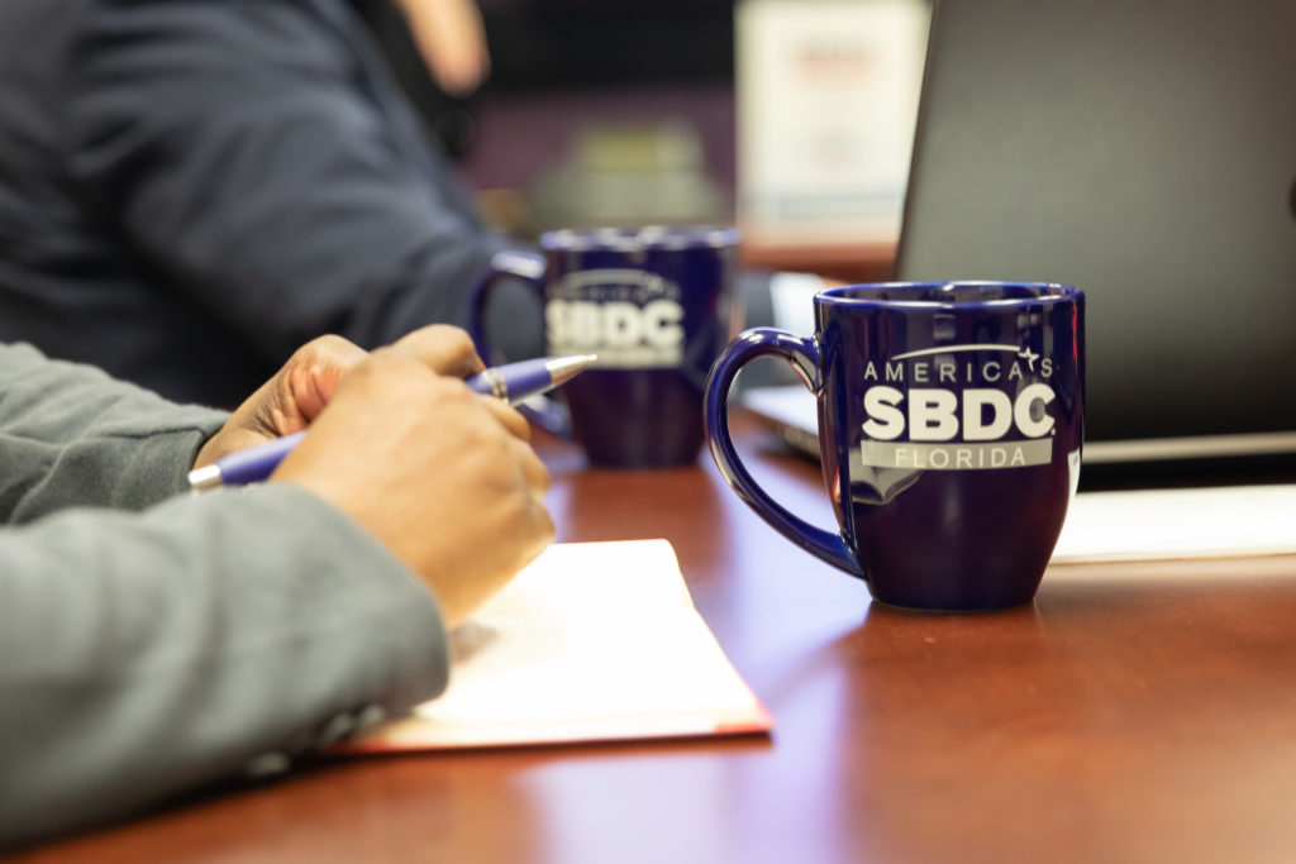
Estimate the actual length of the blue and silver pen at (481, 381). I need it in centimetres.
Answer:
Around 14.2 centimetres
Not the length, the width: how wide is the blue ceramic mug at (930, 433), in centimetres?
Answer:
Around 11.5 centimetres
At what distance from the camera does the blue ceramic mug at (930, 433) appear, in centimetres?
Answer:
Around 67.1 centimetres
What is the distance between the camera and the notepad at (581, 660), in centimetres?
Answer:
Around 63.2 centimetres
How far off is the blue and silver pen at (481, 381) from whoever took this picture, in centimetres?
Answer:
Around 71.7 centimetres
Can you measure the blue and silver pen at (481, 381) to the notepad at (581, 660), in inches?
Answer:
Around 4.9 inches
